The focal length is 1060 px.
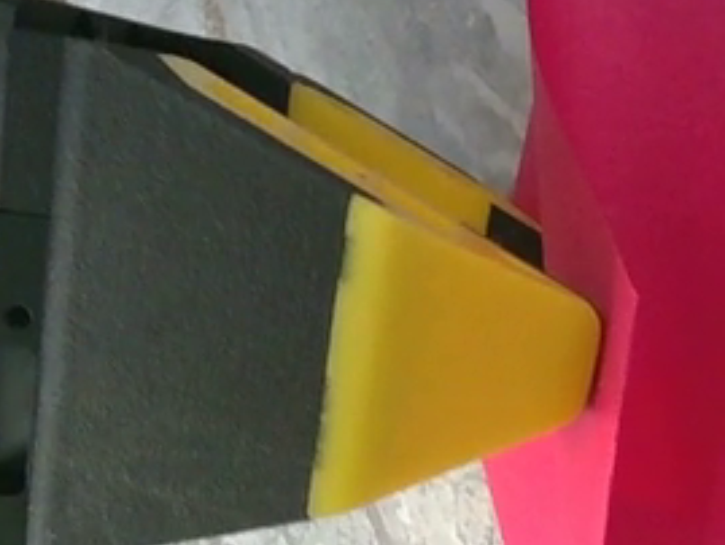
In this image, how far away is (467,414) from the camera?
0.395 ft

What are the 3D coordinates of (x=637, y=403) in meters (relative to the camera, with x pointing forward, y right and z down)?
(0.156, 0.042, 0.020)

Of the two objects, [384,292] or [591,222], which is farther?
[591,222]

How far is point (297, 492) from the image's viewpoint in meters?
0.114

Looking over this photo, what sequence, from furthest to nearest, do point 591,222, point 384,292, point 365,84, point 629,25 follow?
point 365,84, point 629,25, point 591,222, point 384,292

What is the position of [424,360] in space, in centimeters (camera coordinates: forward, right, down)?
(11.5, 0.7, 1.0)

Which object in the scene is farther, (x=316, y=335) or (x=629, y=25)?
(x=629, y=25)

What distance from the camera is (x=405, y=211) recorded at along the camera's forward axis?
0.117 m

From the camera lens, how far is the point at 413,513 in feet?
0.682

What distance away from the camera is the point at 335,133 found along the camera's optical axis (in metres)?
0.178

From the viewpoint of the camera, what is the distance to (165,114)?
11.2 cm

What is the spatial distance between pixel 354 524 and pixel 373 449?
0.117 m

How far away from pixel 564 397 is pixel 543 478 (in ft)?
0.151

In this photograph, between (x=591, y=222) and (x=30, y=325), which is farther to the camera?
(x=591, y=222)

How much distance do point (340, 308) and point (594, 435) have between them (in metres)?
0.054

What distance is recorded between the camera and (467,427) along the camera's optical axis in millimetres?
121

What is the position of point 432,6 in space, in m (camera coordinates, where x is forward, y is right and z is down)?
(0.226, 0.015, -0.055)

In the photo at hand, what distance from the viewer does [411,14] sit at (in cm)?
23.3

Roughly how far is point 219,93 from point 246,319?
28mm

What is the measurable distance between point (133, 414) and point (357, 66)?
149 mm

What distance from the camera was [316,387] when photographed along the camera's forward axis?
0.370 feet

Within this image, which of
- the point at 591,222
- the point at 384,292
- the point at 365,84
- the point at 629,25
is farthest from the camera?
the point at 365,84

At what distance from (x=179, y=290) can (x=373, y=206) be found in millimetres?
23
